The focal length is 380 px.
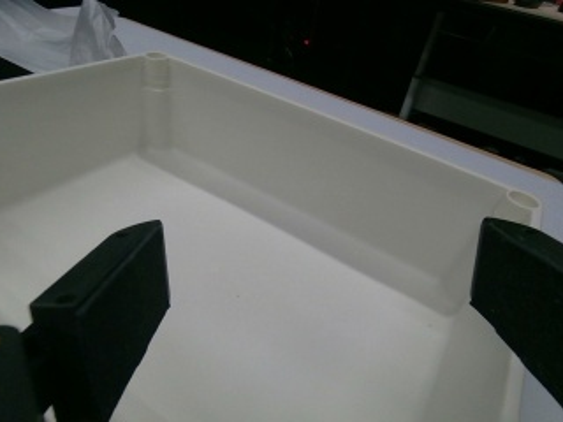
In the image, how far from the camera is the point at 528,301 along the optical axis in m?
0.076

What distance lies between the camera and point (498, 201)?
0.215m

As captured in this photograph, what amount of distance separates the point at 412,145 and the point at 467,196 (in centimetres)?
22.1

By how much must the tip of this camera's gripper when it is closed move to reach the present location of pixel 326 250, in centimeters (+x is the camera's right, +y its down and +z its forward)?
(2.1, 2.1, 15.7)

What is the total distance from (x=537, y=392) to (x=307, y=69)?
2.097m

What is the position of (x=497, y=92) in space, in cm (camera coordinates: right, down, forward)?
(92.1, -50.8, 160.9)

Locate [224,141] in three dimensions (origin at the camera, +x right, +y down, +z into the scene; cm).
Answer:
(-4.6, -5.6, 30.7)

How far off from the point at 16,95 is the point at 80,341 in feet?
0.763

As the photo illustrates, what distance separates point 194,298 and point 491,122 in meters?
1.786

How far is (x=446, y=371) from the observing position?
19.1 centimetres

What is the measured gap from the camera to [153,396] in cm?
17.5

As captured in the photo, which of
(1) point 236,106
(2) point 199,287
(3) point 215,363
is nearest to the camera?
(3) point 215,363

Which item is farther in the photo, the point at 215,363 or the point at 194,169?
the point at 194,169

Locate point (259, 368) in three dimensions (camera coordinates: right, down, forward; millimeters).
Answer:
(-11, 79, 192)

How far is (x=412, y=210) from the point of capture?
24.6 cm

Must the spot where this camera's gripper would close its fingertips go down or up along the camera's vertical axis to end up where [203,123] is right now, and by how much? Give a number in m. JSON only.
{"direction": "up", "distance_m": 0.077}

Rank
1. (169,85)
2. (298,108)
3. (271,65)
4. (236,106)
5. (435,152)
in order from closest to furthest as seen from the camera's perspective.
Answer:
(298,108)
(236,106)
(169,85)
(435,152)
(271,65)

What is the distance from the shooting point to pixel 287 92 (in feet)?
1.657

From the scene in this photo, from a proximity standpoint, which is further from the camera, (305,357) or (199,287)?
(199,287)

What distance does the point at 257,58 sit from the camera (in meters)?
2.024

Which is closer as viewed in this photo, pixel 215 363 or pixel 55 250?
pixel 215 363

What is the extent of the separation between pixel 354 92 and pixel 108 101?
1.876 m

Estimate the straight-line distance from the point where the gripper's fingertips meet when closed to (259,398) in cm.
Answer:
10.9

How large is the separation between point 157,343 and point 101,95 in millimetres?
187

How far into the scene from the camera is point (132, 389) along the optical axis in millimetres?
176

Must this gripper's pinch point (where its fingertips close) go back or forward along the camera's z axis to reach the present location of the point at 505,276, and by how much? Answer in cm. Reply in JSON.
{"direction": "back", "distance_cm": 2.9}

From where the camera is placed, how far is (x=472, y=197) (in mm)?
223
